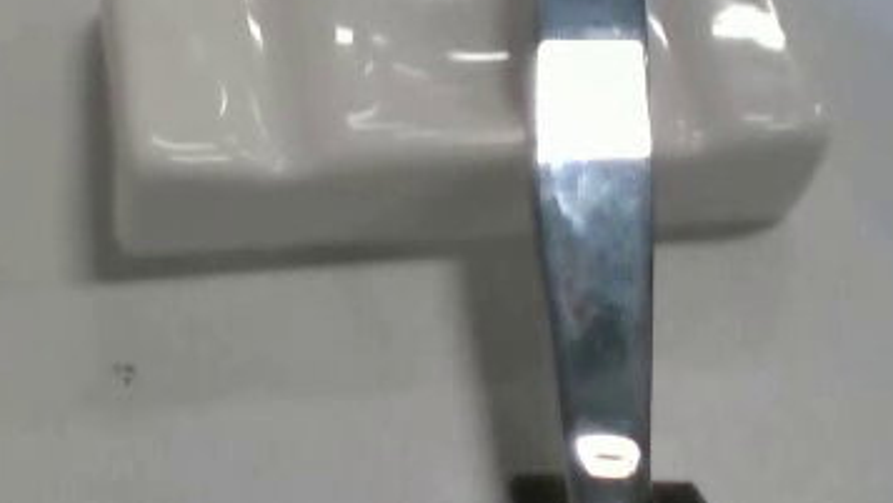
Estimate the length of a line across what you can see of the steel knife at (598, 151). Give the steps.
Real span ≈ 1.5 cm
Endpoints: (536, 153), (651, 150)
Apparent span = √((651 − 536)² + (153 − 150)²) = 115 px
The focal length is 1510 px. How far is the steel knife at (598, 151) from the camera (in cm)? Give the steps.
Depth = focal length × real span / apparent span = 1510 × 1.5 / 115 = 19.7 cm
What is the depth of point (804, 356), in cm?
21.6
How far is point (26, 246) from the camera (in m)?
0.21
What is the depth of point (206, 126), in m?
0.20
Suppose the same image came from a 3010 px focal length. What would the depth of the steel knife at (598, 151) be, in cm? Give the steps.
Depth = focal length × real span / apparent span = 3010 × 1.5 / 115 = 39.3 cm
